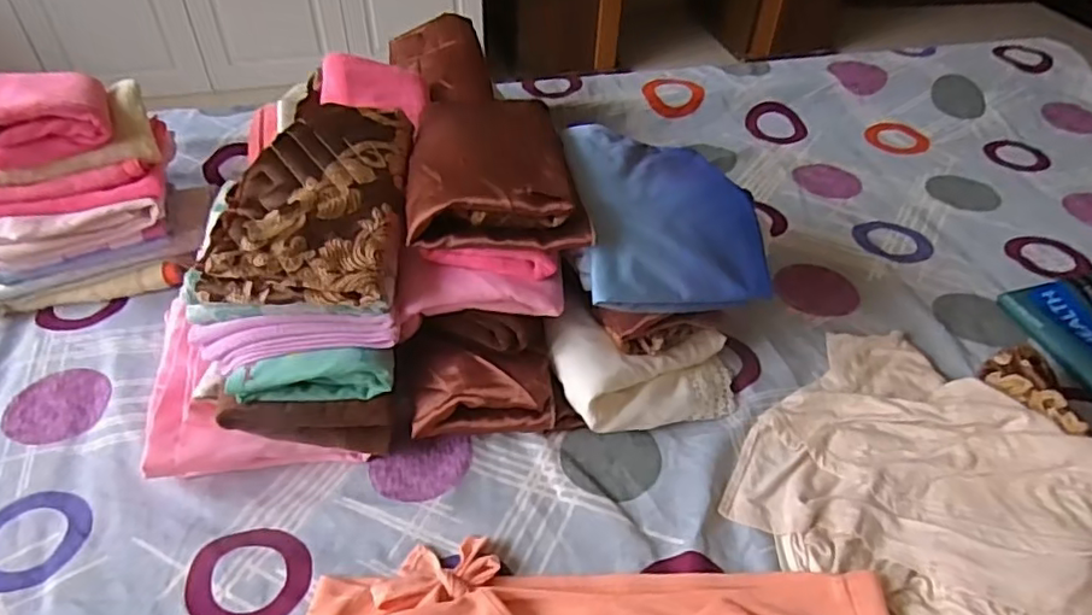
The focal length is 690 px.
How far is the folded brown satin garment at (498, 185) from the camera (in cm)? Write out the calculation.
Edges: (406, 217), (589, 218)
Physical size ≈ 16.7 cm
Size in pixels = √((589 − 406)² + (218 − 217)²) = 183 px
Distance = focal length × physical size ÷ size in pixels = 690 × 16.7 ÷ 183 = 63.0 cm
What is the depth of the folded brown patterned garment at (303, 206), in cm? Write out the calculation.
Edges: (210, 233), (403, 233)
Physical size ≈ 17.0 cm
Size in pixels = 403 − 210 = 193 px
Distance = focal length × physical size ÷ size in pixels = 690 × 17.0 ÷ 193 = 60.8 cm
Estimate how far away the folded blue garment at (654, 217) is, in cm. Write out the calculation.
Edges: (581, 262), (768, 264)
Physical size ≈ 18.1 cm
Size in pixels = √((768 − 581)² + (264 − 262)²) = 187 px
Distance = focal length × physical size ÷ size in pixels = 690 × 18.1 ÷ 187 = 66.8 cm
